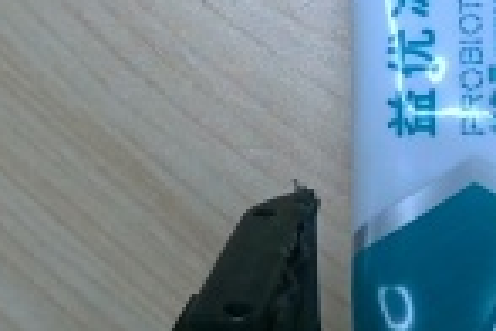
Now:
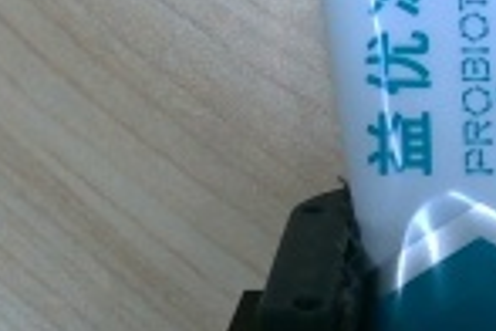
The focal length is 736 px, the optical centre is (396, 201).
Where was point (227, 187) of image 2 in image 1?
[272, 165]
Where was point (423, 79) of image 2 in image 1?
[430, 64]
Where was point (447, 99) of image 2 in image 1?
[448, 79]
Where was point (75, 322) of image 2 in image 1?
[143, 277]
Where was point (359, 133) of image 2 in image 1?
[380, 107]
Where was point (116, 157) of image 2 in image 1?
[181, 141]
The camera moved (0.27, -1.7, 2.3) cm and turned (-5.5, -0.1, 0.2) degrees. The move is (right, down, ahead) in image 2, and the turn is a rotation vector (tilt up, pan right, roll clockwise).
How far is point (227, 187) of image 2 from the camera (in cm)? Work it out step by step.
Same point in image 1: (272, 165)
Lens distortion: small
Without the rotation = (272, 165) rotated by (5.5, 0.1, -0.2) degrees = (272, 94)
Parallax in y = 94 - 187 = -93 px
Pixels from centre = 94 - 201 = -107 px
Depth = (focal length * move down - pixels from centre * move ahead) / parallax = (736 * (-1.7) - (-107) * 2.3) / (-93) = (-1251.2 - (-246.1)) / (-93) = -1005.1 / (-93) = 10.8 cm
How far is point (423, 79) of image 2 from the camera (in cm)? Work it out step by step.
Same point in image 1: (430, 64)
Lens distortion: small
Without the rotation = (430, 64) rotated by (5.5, 0.1, -0.2) degrees = (431, -11)
Parallax in y = -11 - 79 = -90 px
Pixels from centre = -11 - 201 = -212 px
Depth = (focal length * move down - pixels from centre * move ahead) / parallax = (736 * (-1.7) - (-212) * 2.3) / (-90) = (-1251.2 - (-487.6)) / (-90) = -763.6 / (-90) = 8.5 cm
